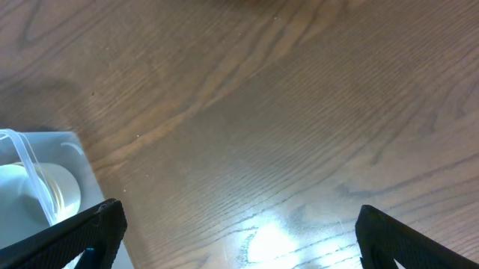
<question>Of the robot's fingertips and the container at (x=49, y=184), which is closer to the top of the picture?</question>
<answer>The container at (x=49, y=184) is closer to the top edge than the robot's fingertips.</answer>
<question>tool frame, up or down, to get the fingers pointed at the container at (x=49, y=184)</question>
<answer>It's down in the gripper's frame.</answer>
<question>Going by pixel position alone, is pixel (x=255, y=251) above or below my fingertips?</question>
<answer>Pixel (x=255, y=251) appears below the fingertips in the picture.</answer>
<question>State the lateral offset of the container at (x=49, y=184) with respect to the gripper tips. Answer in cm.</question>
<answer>Roughly 21.8 cm left for the container at (x=49, y=184).</answer>
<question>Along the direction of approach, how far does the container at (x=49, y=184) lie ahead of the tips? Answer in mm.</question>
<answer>It's 155 mm.</answer>
